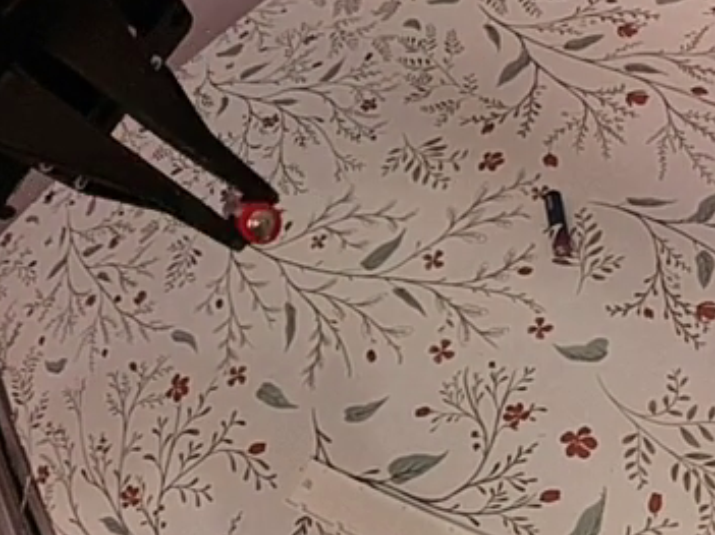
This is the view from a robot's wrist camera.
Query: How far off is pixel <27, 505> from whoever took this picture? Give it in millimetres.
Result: Pixel <27, 505> is at a depth of 439 millimetres.
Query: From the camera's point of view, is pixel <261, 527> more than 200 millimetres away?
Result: yes
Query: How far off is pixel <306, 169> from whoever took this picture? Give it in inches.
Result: Along the camera's viewing axis, pixel <306, 169> is 20.0 inches out.
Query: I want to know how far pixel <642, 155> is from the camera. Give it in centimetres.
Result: The distance between the lens and pixel <642, 155> is 38.9 centimetres.
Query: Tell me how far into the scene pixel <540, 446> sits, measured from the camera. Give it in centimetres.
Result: The depth of pixel <540, 446> is 31.9 centimetres.
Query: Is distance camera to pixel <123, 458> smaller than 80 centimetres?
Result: yes
